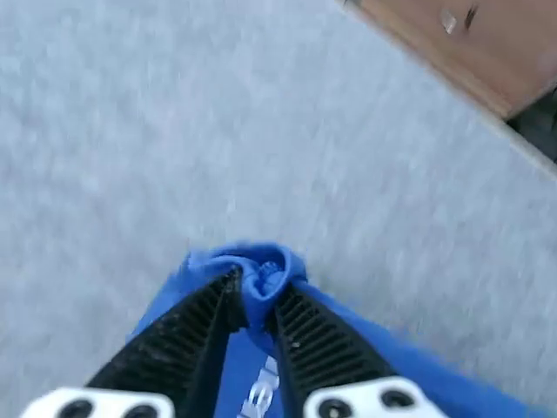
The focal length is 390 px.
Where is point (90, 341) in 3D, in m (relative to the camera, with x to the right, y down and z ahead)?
(-0.101, 0.077, 0.226)

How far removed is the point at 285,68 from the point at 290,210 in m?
0.114

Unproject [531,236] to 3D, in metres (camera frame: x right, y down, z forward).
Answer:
(0.199, 0.024, 0.301)

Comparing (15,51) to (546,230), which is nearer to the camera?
(15,51)

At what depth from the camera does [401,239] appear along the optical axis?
0.920 ft

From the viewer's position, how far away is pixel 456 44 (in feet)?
3.414

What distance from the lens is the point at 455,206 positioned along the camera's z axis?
0.297 m

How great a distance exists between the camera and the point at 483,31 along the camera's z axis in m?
0.971

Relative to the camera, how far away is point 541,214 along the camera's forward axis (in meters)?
0.309

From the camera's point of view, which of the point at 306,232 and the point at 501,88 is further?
the point at 501,88

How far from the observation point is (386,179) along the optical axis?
293 millimetres

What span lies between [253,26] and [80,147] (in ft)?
0.526

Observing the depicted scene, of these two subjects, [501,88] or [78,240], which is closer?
[78,240]

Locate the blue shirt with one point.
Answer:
[261,270]

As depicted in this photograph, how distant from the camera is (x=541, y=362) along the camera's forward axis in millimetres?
272

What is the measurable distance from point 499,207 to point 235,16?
0.252 meters

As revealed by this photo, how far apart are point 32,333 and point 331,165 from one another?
21.5 centimetres

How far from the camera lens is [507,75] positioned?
1001 mm
